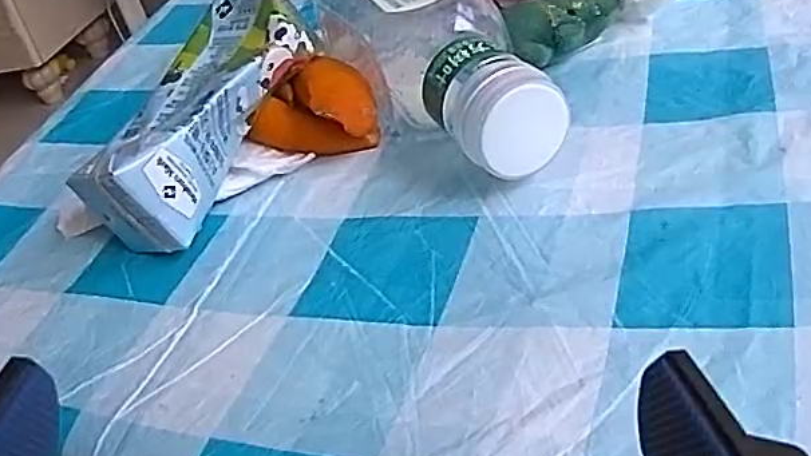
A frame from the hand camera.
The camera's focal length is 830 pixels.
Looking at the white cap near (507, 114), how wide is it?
0.043 m
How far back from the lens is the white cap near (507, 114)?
0.279 m
